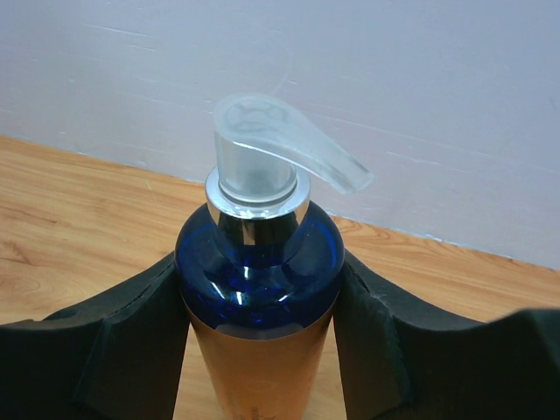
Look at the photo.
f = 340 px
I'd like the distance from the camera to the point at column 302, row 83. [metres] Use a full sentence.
In this image, the depth of the point at column 302, row 83 is roughly 0.272 m.

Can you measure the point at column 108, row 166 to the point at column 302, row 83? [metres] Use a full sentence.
The distance of the point at column 108, row 166 from the point at column 302, row 83 is about 0.224 m.

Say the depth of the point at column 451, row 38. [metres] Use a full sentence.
The camera's distance to the point at column 451, row 38 comes out to 0.231 m.

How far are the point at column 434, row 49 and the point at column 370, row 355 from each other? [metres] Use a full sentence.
A string stretched from the point at column 434, row 49 to the point at column 370, row 355 would measure 0.234 m.

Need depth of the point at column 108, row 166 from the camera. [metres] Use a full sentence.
The z-distance from the camera to the point at column 108, row 166 is 0.358 m.

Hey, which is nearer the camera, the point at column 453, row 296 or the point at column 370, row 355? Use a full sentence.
Measured from the camera, the closer of the point at column 453, row 296 and the point at column 370, row 355 is the point at column 370, row 355.

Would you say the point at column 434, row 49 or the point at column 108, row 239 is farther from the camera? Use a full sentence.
Out of the point at column 434, row 49 and the point at column 108, row 239, the one further from the camera is the point at column 108, row 239.

